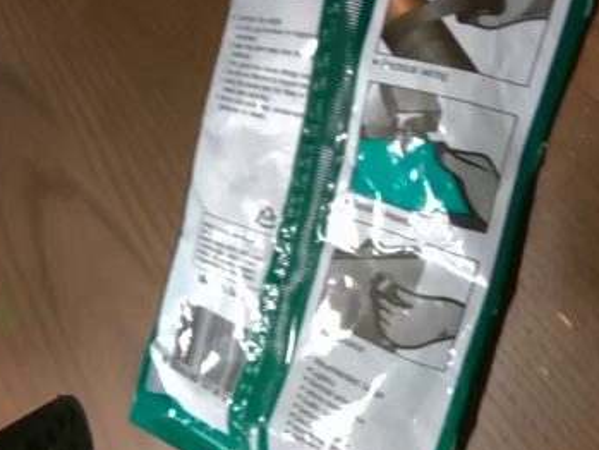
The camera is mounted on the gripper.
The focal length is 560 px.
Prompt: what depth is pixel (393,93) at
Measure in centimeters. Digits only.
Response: 18.4

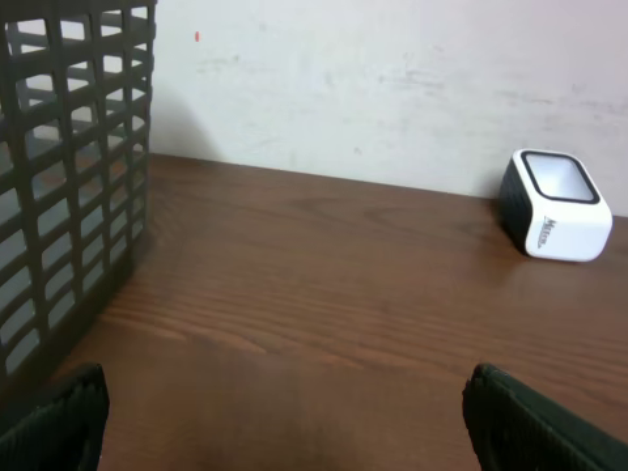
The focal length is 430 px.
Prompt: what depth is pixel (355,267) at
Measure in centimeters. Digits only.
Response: 43.3

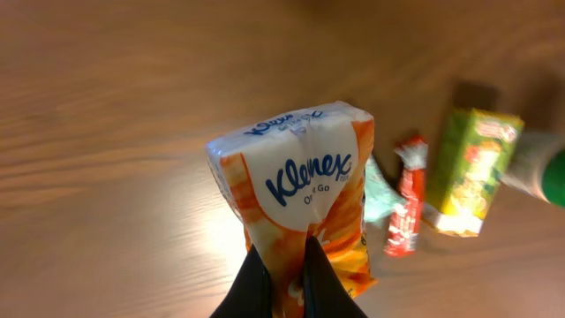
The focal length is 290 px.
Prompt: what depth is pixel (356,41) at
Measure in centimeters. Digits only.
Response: 28.9

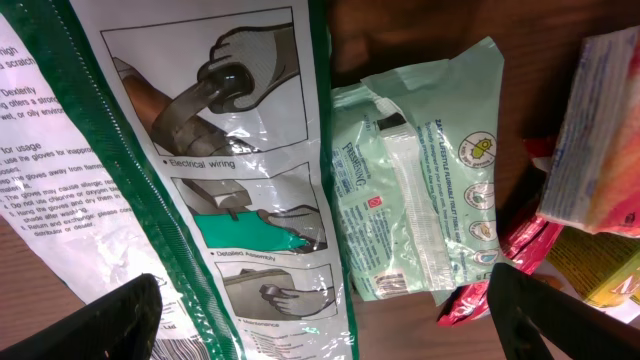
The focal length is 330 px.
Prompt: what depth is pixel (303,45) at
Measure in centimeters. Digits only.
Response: 9.0

